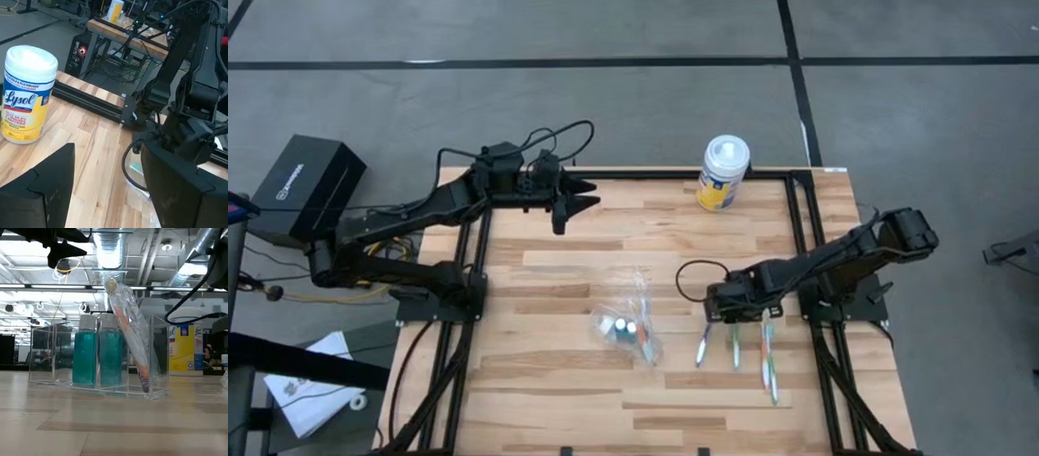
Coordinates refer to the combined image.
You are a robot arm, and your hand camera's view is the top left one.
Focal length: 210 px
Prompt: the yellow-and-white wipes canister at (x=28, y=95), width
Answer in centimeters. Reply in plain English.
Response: The yellow-and-white wipes canister at (x=28, y=95) has a width of 9.5 cm.

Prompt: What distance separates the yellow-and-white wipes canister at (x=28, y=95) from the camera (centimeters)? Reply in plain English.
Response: The camera is separated from the yellow-and-white wipes canister at (x=28, y=95) by 41.6 cm.

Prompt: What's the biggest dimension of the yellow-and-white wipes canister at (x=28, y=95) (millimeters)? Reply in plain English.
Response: Measured along its longest side, the yellow-and-white wipes canister at (x=28, y=95) is about 228 mm.

